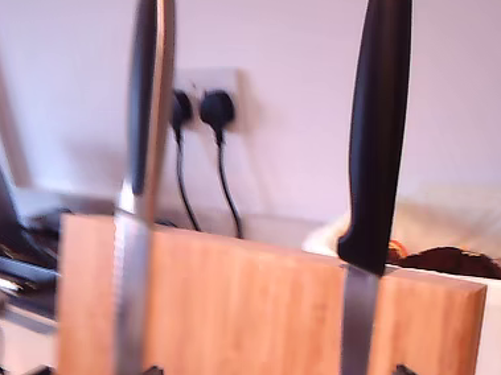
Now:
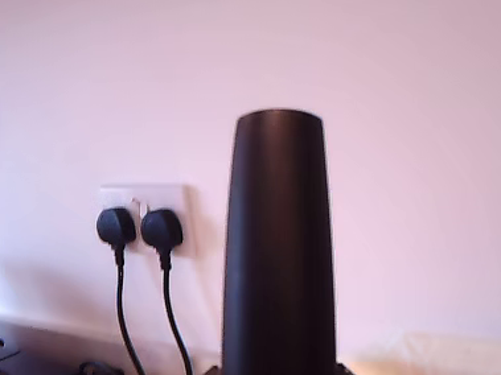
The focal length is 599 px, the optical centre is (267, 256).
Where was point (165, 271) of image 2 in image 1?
[219, 145]
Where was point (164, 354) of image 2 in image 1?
[217, 217]
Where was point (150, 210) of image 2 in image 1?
[206, 92]
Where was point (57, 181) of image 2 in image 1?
[119, 68]
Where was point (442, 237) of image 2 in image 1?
[453, 106]
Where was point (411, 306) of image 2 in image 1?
[426, 166]
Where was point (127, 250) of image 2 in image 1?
[184, 128]
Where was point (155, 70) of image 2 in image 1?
out of view
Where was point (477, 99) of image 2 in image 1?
out of view
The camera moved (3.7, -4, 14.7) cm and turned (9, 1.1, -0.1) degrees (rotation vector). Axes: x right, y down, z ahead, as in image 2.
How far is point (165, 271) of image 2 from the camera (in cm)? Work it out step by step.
In image 1: (219, 145)
Lens distortion: small
With the camera's turn undone = (219, 145) rotated by (-9, -1.1, 0.1) degrees = (208, 240)
Shift in x = 208 - 165 = 43 px
Pixels from centre = 208 - 267 = -59 px
Depth = (focal length · move right - pixels from centre · move ahead) / shift = (599 · 3.7 - (-59) · 14.7) / 43 = (2216.3 - (-867.3)) / 43 = 3083.6 / 43 = 71.7 cm
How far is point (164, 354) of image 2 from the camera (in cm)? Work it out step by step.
In image 1: (217, 217)
Lens distortion: small
With the camera's turn undone = (217, 217) rotated by (-9, -1.1, 0.1) degrees = (205, 311)
Shift in y = 311 - 354 = -43 px
Pixels from centre = 311 - 256 = 55 px
Depth = (focal length · move down - pixels from centre · move ahead) / shift = (599 · (-4) - 55 · 14.7) / (-43) = (-2396 - 808.5) / (-43) = -3204.5 / (-43) = 74.5 cm
